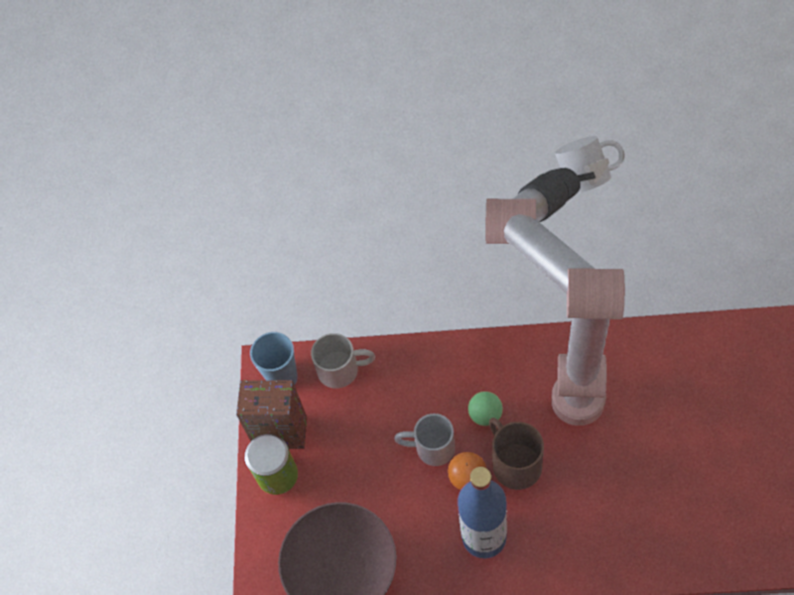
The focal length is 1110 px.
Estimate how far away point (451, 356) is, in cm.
207.8
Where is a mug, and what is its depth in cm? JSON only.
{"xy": [588, 156], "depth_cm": 190.5}
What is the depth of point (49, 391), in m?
3.034
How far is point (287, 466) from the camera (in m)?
1.907
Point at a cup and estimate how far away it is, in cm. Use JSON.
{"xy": [274, 356], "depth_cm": 206.7}
